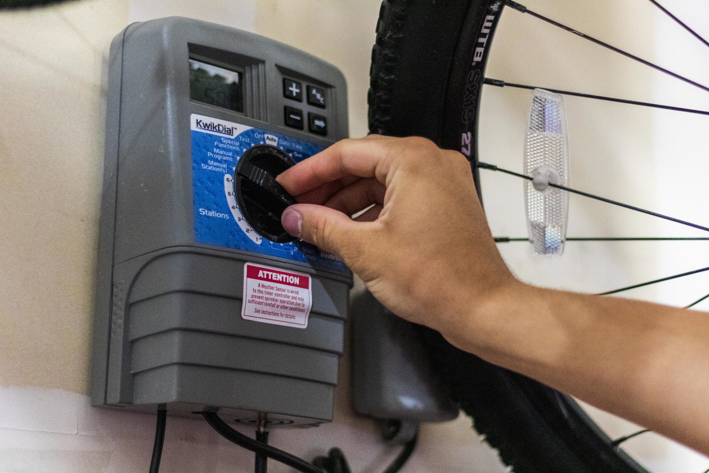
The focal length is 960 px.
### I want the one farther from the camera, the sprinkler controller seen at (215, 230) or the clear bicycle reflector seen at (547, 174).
clear bicycle reflector

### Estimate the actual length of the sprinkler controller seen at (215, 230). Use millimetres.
212

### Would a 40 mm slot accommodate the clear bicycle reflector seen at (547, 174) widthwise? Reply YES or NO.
YES

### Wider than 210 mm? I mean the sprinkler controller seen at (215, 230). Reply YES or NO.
NO

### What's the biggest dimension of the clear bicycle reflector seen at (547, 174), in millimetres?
101

